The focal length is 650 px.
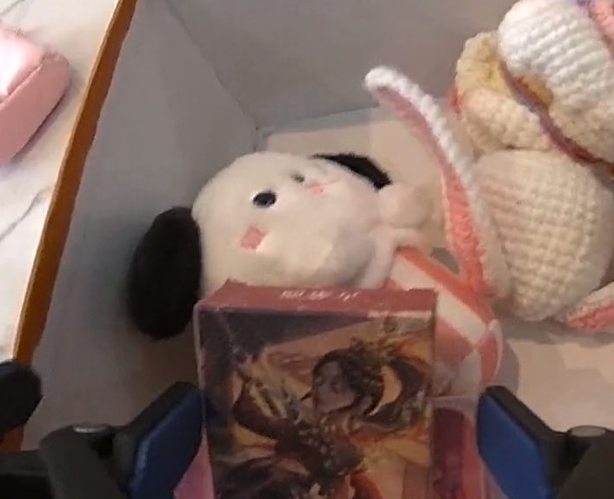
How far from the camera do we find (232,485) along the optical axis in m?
0.13

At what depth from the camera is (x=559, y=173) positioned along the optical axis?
7.63 inches

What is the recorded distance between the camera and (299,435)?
0.409 feet

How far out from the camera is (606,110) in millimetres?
182

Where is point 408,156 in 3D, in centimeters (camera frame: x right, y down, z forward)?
(4.3, -4.0, 27.8)

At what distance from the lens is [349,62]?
0.868 ft

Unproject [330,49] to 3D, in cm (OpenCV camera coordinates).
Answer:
(0.9, -8.1, 25.8)

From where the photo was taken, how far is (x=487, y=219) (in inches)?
7.16

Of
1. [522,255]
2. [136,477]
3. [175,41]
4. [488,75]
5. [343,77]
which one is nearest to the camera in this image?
[136,477]

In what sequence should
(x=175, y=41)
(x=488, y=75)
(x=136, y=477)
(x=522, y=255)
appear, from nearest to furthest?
(x=136, y=477) → (x=522, y=255) → (x=488, y=75) → (x=175, y=41)

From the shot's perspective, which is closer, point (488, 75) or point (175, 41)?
point (488, 75)

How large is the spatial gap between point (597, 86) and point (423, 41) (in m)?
0.09

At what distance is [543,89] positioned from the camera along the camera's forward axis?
192 millimetres

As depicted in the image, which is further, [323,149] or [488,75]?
[323,149]

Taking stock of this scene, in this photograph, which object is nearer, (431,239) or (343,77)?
(431,239)

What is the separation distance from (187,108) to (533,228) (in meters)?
0.14

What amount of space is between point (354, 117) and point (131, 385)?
0.523ft

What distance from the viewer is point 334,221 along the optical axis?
0.19 metres

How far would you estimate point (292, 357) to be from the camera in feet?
0.41

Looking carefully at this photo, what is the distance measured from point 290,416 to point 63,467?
5.3 cm

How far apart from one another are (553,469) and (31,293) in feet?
0.45

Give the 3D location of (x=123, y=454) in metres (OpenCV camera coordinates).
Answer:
(-0.029, 0.032, 0.095)

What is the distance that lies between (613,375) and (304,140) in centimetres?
17.2
